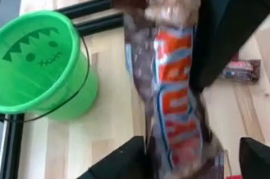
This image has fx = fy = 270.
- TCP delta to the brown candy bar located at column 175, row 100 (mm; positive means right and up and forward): -8, +27, -16
